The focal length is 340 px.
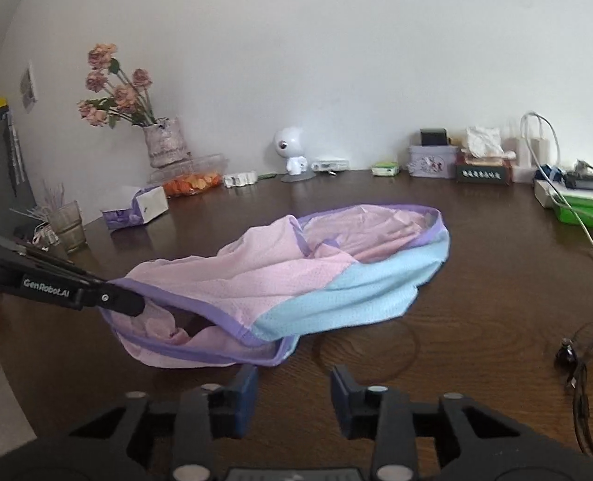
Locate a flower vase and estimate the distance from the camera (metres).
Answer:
(165, 140), 1.019 metres

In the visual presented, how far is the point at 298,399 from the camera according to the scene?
0.20 m

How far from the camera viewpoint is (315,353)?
0.24 meters

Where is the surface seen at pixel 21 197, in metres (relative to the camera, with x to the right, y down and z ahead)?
(-2.469, -0.503, 2.411)

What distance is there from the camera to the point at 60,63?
1.42 m

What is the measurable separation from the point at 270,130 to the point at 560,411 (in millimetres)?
889

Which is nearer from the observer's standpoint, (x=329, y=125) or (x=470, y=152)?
(x=470, y=152)

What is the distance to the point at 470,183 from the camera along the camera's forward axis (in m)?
0.57

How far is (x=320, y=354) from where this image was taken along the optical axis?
23.6 centimetres

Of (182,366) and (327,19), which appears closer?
(182,366)

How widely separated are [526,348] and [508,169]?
45.0 cm

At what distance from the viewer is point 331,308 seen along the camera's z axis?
248 millimetres

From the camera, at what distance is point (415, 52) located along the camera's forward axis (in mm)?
624

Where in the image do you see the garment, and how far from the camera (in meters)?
[277, 280], 0.252 meters

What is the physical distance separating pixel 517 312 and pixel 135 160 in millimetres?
1489

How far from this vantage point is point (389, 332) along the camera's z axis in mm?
243

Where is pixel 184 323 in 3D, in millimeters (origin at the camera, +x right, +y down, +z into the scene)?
(-87, 62, 252)

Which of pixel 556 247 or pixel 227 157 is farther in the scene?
pixel 227 157

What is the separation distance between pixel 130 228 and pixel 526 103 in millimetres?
879
